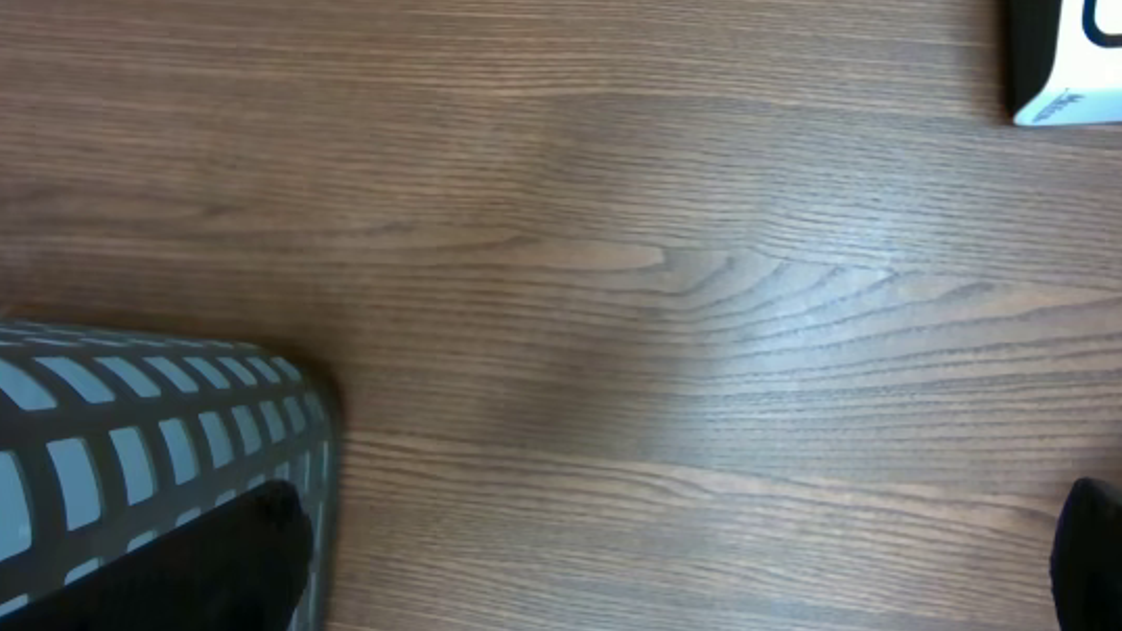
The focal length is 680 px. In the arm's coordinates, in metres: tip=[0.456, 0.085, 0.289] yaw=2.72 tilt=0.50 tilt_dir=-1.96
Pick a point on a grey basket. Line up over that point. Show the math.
Grey basket: pixel (132, 425)
Going straight down, the gripper lands at: (645, 363)
Gap right in the image ≈ -0.156 m
Gap up in the image ≈ -0.006 m
Image right, in the arm's axes = (cos(yaw), sin(yaw)) = (cos(2.72), sin(2.72)) = (-0.912, 0.409)
Image up, in the arm's axes = (-sin(yaw), cos(yaw)) = (-0.409, -0.912)
Move = gap right · image right + gap up · image up = -0.156 · (-0.912, 0.409) + (-0.006) · (-0.409, -0.912) = (0.145, -0.058) m
Goal = tip + move = (0.456, 0.085) + (0.145, -0.058) = (0.601, 0.027) m
Length of the move = √(0.145² + (-0.058)²) = 0.156 m
Lined up already (within 0.02 m)? 0.156 ≥ 0.02, so no
